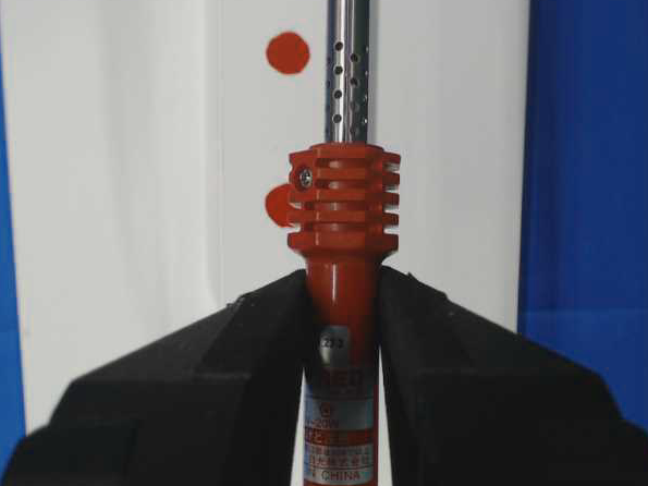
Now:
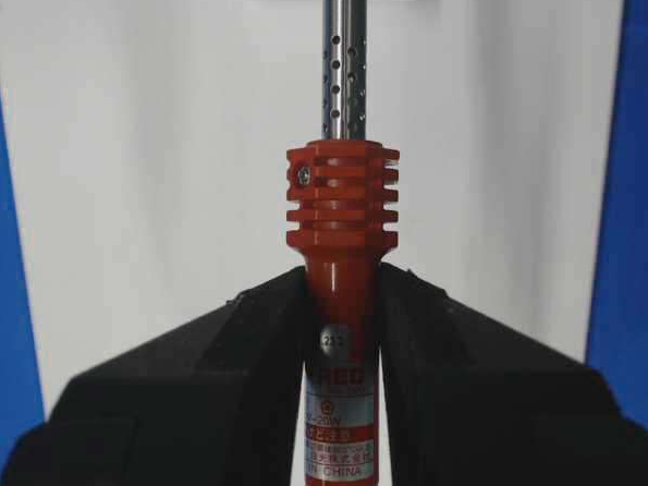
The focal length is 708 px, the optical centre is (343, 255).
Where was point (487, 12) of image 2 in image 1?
hidden
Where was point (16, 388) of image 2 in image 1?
out of view
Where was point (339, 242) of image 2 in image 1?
moved
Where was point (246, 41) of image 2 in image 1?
hidden
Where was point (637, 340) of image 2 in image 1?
out of view
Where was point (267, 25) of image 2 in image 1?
hidden
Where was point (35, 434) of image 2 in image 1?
on the gripper
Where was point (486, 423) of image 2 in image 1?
on the gripper
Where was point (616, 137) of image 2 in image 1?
hidden
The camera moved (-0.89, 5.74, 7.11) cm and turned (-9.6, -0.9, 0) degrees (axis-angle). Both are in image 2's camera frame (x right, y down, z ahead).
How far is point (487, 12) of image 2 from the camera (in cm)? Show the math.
Same point in image 1: hidden, so can't triangulate
Depth by eye ≈ 26.9 cm
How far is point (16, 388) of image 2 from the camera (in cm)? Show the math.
Same point in image 1: out of view, so can't triangulate
Depth by eye ≈ 29.2 cm
